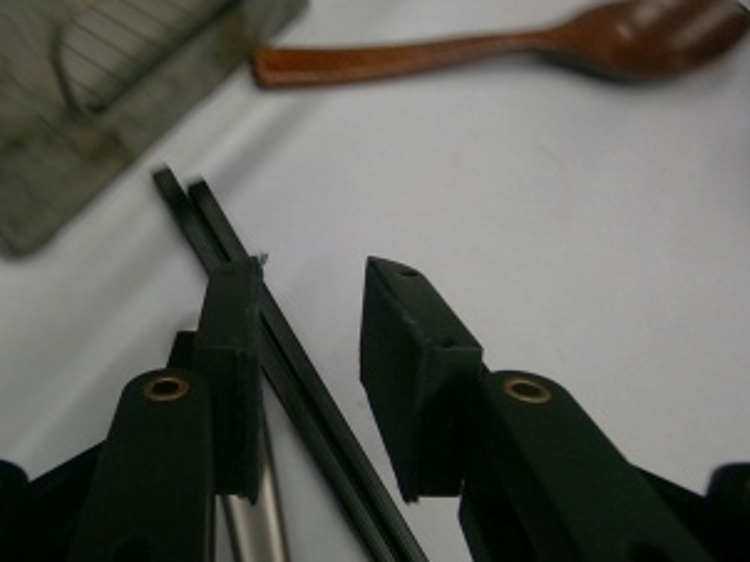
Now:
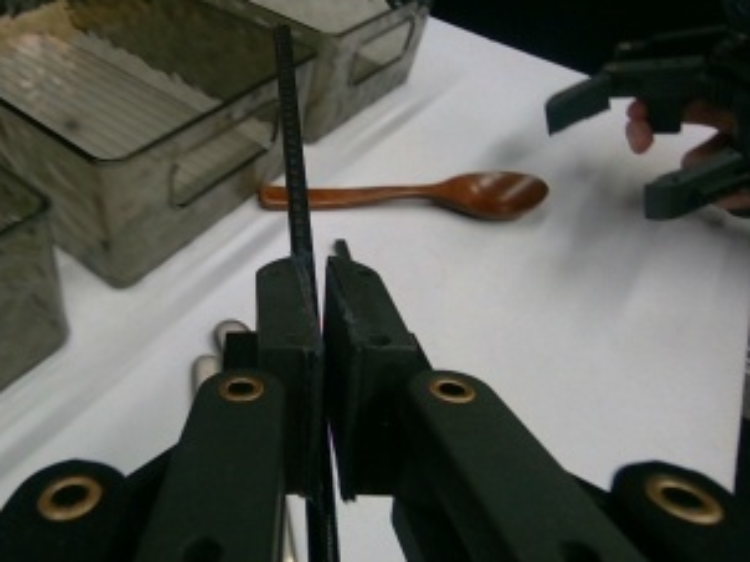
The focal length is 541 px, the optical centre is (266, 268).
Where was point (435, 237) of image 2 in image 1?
[551, 122]
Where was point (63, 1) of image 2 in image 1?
out of view
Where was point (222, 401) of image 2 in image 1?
on the gripper
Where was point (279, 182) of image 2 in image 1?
[286, 40]
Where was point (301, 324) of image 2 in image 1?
on the gripper
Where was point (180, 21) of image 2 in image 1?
out of view
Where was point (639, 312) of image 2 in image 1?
out of view
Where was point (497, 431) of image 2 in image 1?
on the gripper
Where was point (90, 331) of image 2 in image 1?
out of view
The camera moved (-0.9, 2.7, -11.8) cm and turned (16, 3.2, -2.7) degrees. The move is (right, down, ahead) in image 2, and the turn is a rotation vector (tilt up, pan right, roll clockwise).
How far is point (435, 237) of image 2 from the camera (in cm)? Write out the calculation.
In image 1: (551, 122)
Lens distortion: small
Corrected for the turn = (551, 122) rotated by (-16, -3.2, 2.7) degrees = (508, 290)
Parallax in x = 508 − 435 = 73 px
Pixels from centre = 508 − 266 = 242 px
Depth = (focal length × move right − pixels from centre × move ahead) ÷ parallax = (541 × (-0.9) − 242 × (-11.8)) ÷ 73 = (-486.9 − (-2855.6)) ÷ 73 = 2368.7 ÷ 73 = 32.4 cm
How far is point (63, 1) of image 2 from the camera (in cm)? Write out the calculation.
In image 1: out of view, so can't triangulate
Depth ≈ 42.7 cm
